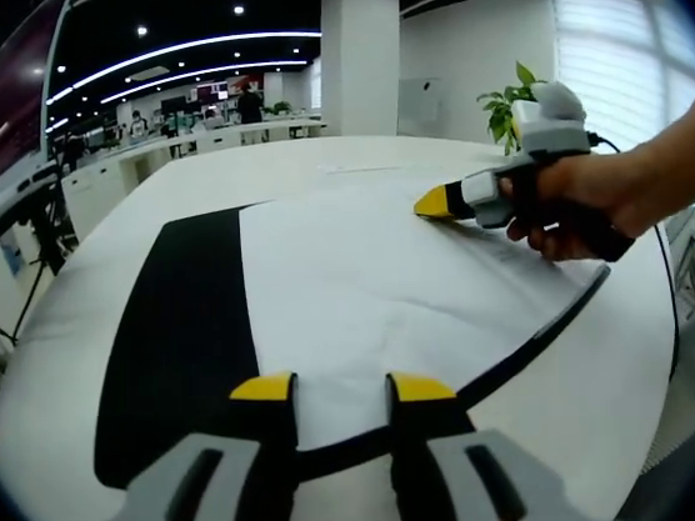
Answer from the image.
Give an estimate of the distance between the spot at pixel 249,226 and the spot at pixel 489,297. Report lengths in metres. 0.239
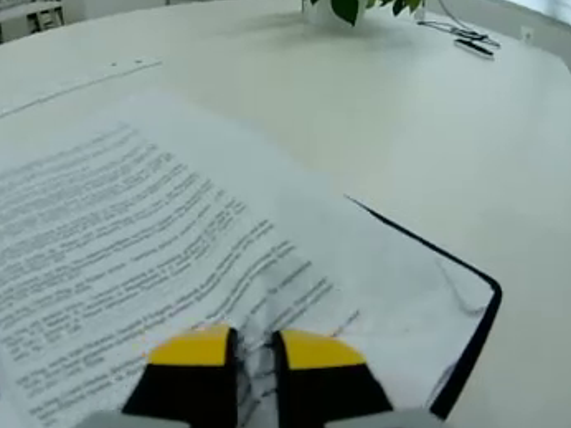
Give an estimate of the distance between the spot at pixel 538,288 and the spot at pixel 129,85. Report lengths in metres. 0.409
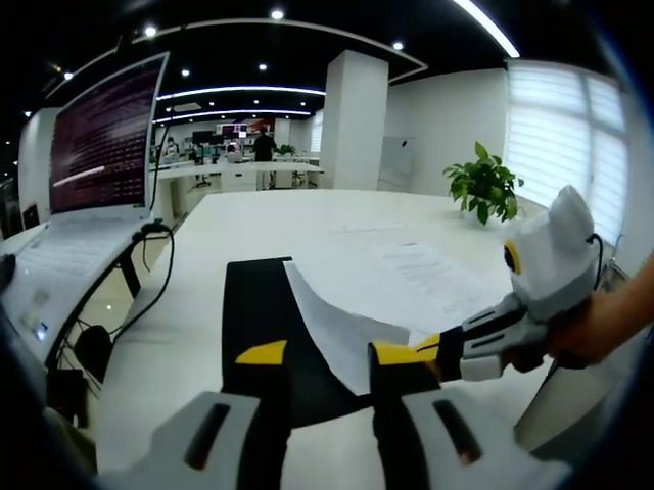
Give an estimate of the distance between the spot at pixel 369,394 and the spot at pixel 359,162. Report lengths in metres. 3.030
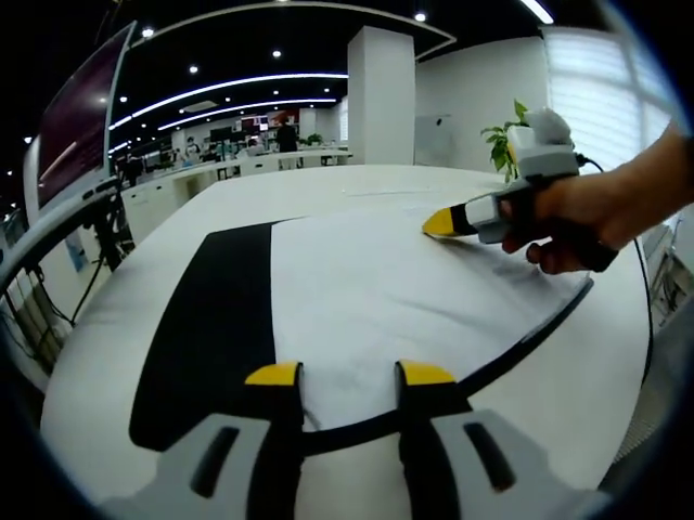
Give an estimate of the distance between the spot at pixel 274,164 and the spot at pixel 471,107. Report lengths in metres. 2.633
